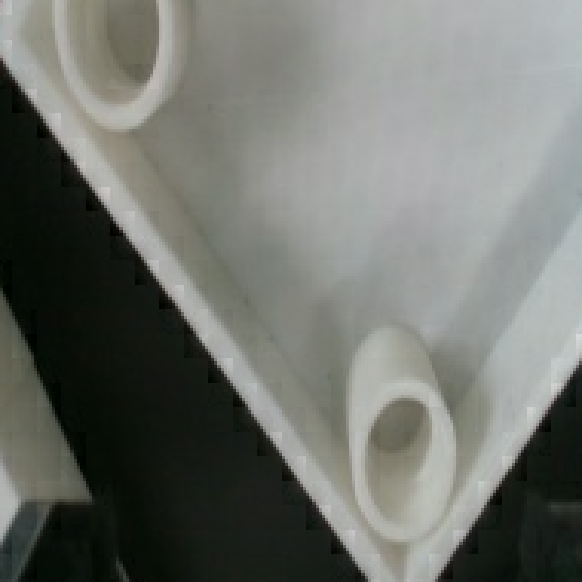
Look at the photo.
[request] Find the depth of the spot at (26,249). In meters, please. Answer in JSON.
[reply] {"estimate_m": 0.171}
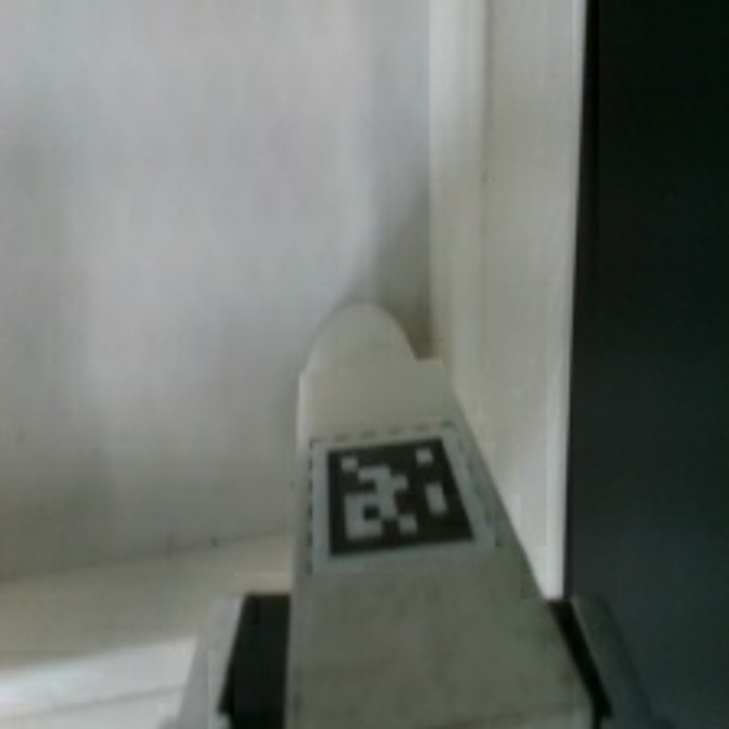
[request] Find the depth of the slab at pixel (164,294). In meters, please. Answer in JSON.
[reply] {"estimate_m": 0.132}
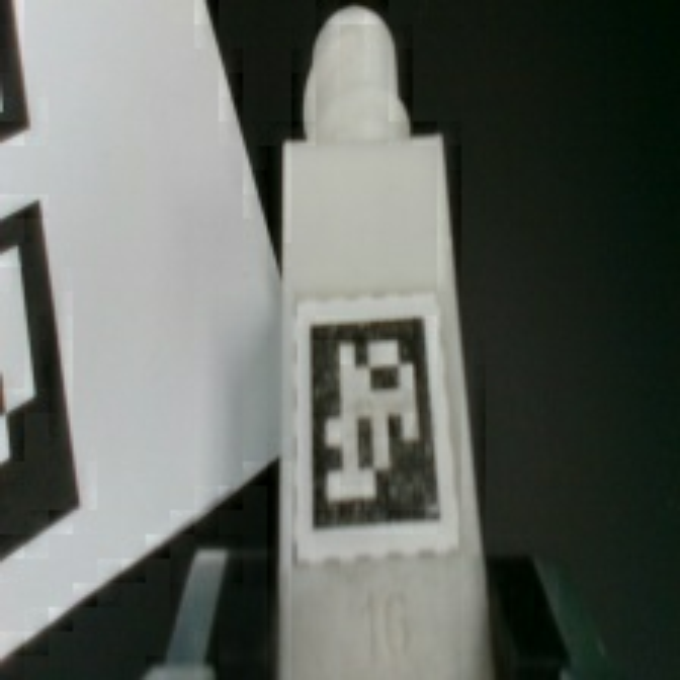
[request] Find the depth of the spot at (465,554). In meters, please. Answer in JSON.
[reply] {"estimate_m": 0.066}
